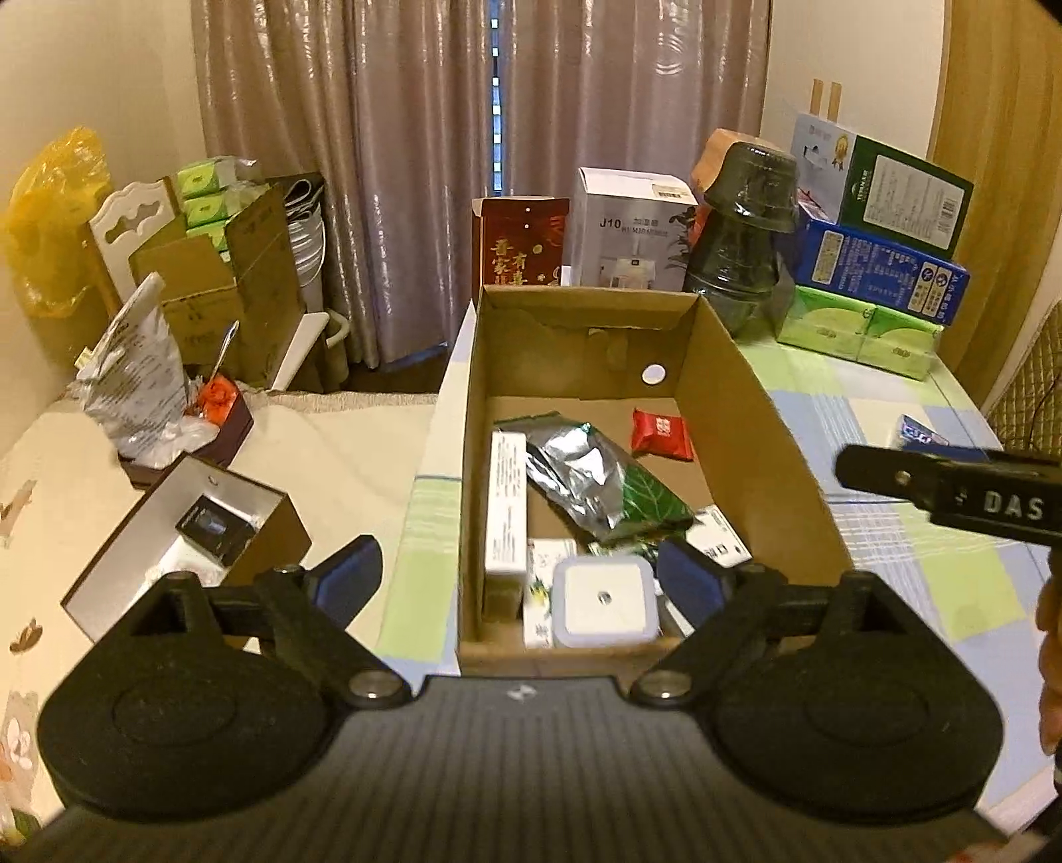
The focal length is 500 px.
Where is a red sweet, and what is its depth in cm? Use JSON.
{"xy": [662, 435], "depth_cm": 44.7}
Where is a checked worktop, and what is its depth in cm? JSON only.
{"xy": [883, 425], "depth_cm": 50.4}
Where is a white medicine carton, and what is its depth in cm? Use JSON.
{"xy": [508, 505], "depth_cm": 32.3}
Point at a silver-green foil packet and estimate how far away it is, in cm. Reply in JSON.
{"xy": [597, 478], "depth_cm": 38.1}
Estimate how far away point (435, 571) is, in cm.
36.4
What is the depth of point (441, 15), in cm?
104.7
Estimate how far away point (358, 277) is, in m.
1.562
